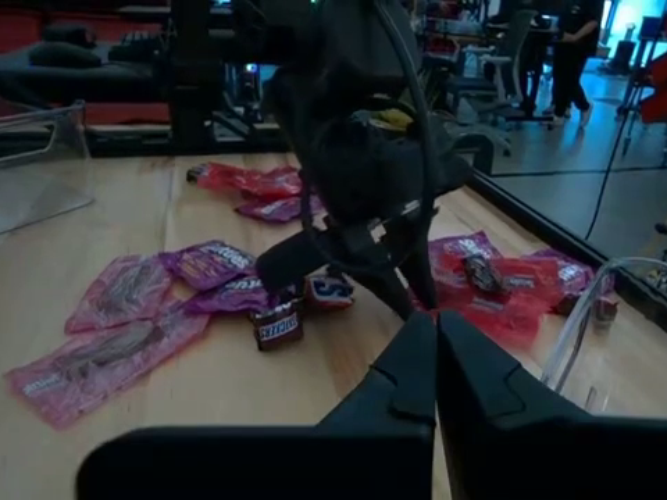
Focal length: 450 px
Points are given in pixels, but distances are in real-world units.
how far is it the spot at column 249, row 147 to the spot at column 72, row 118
0.269 meters
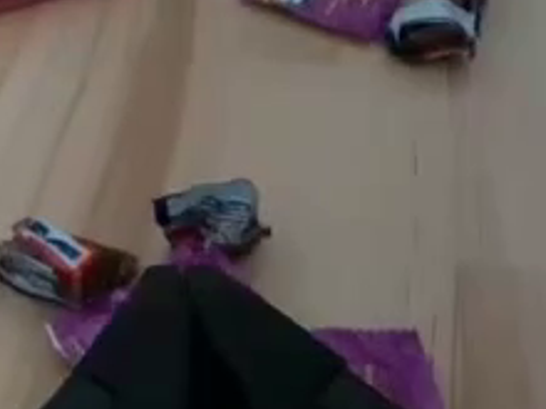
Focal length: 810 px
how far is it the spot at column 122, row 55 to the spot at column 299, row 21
0.088 meters
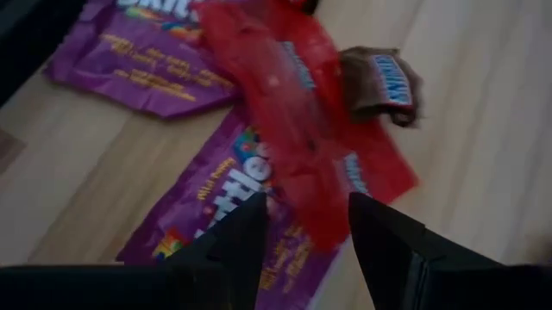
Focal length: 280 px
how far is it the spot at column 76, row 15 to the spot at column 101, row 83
0.030 meters
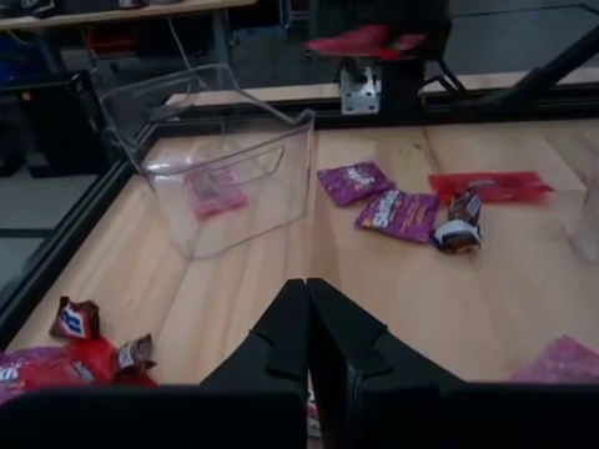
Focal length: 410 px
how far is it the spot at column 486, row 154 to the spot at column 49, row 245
0.505 meters
